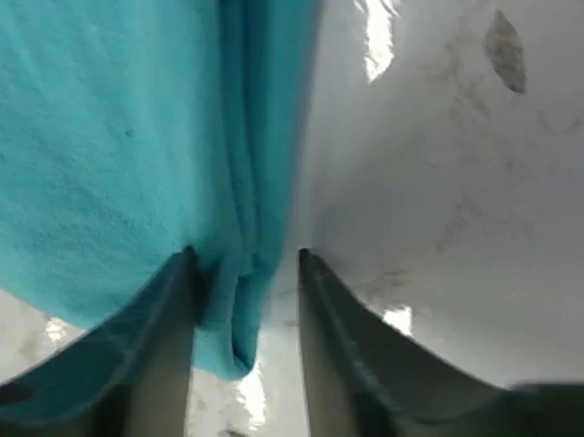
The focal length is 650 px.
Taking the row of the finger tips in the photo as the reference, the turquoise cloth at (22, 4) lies above it.
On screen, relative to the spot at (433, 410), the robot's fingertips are higher.
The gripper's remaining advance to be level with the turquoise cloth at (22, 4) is 0.038m.
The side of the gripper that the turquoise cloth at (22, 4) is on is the left.
